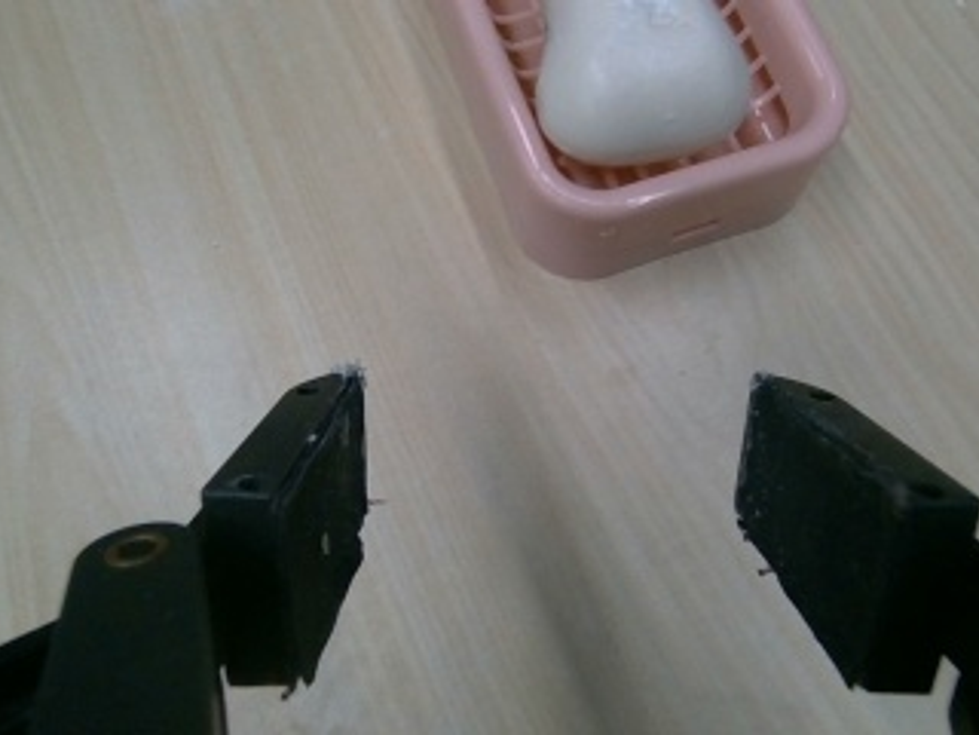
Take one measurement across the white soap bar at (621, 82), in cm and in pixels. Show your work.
Actual size ≈ 4.8 cm
Endpoints: (539, 82), (748, 82)
Size in pixels = 748 − 539 = 209 px
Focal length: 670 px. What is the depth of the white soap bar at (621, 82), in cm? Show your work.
Distance = focal length × actual size ÷ size in pixels = 670 × 4.8 ÷ 209 = 15.4 cm
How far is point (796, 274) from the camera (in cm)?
18.7
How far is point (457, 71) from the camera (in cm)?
19.9
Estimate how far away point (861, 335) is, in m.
0.182
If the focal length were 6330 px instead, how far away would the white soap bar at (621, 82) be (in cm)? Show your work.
Distance = focal length × actual size ÷ size in pixels = 6330 × 4.8 ÷ 209 = 145.4 cm
